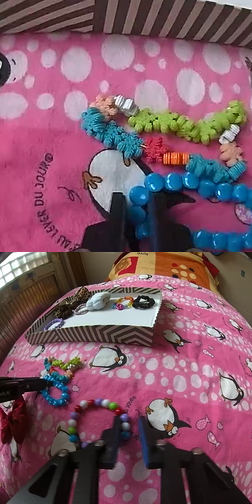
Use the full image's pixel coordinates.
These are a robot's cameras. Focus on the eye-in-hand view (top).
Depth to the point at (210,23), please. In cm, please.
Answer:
14.7 cm.
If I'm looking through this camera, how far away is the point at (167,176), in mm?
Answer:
131 mm.
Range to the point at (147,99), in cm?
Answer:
14.7 cm.
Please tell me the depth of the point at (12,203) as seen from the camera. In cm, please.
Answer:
11.9 cm.
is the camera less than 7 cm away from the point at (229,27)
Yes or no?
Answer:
No.
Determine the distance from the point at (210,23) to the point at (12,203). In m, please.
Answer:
0.140 m.
